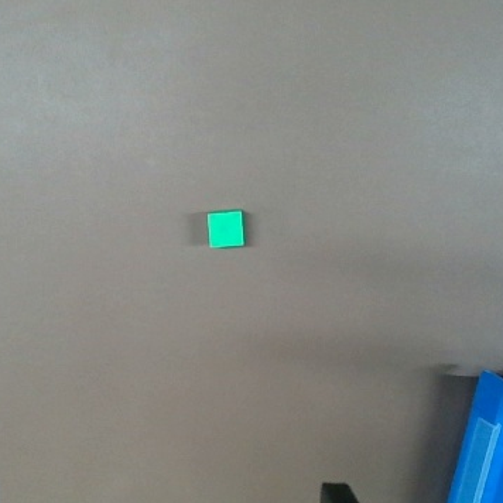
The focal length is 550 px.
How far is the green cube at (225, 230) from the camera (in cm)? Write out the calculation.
True size: about 3.8 cm
Edges: (224, 210), (227, 247)
Size in the image = sqrt((227 - 224)^2 + (247 - 210)^2) = 37 px
Depth = focal length * true size / size in the image = 550 * 3.8 / 37 = 56.5 cm
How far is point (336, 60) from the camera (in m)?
0.538
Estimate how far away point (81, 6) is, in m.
0.536
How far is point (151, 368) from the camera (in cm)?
62.1
